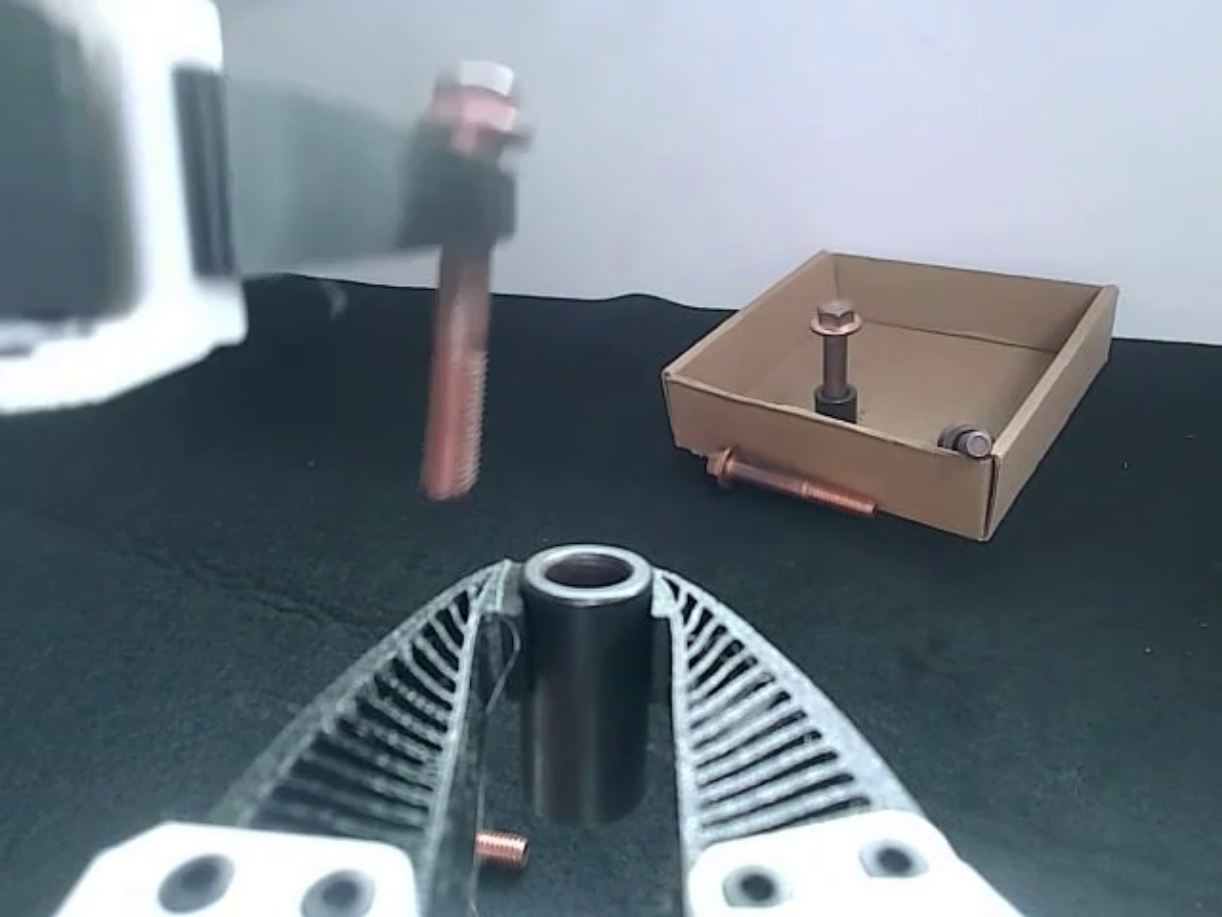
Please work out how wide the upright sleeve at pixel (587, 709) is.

19 mm

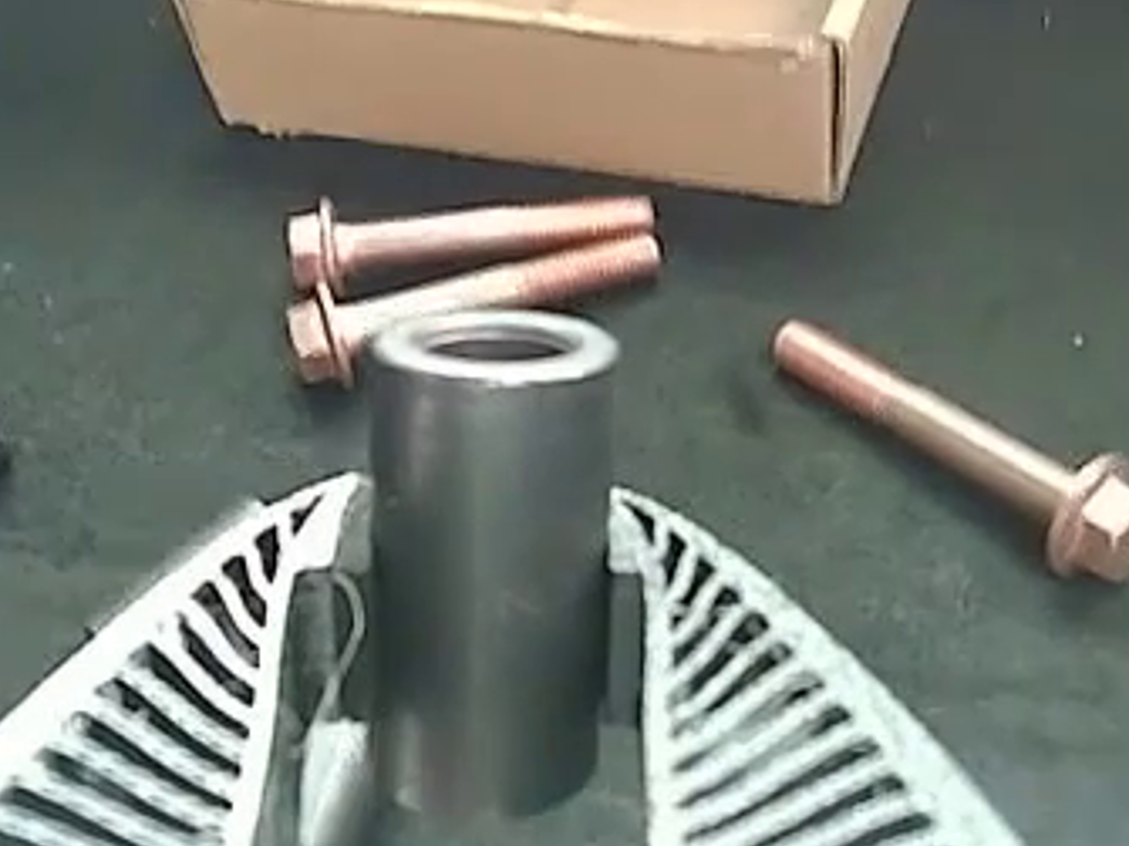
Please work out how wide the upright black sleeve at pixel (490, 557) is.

19 mm

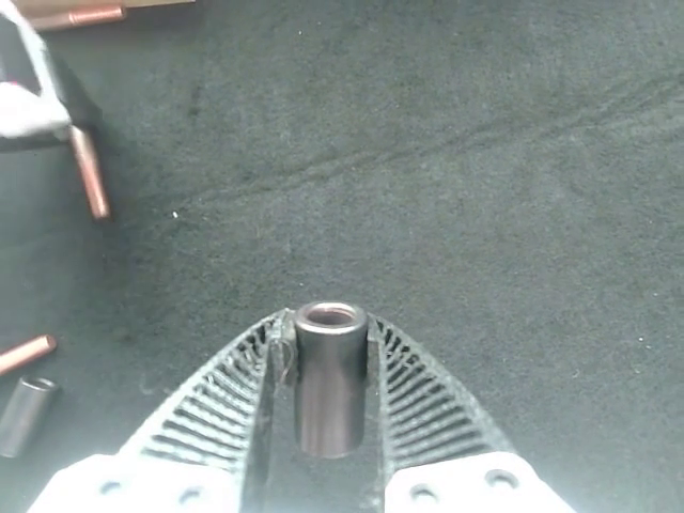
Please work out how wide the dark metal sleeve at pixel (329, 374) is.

18 mm

